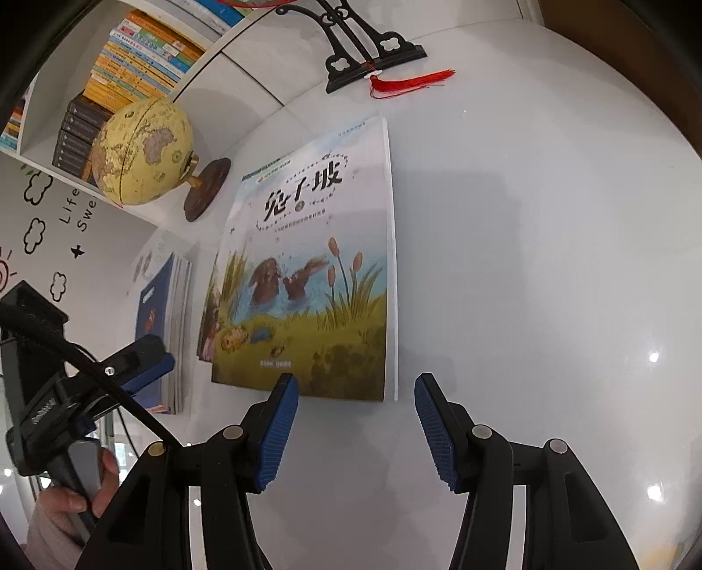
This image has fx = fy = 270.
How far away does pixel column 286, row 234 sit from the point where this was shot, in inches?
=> Maybe 7.9 inches.
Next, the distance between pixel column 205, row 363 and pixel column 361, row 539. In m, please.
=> Best guess: 0.242 meters.
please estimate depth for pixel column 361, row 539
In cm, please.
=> It's roughly 13.6 centimeters from the lens.
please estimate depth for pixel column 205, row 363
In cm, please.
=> I'd say 27.2 centimeters.
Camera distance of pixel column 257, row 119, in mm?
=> It's 392 millimeters away.
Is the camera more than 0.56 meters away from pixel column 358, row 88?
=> no
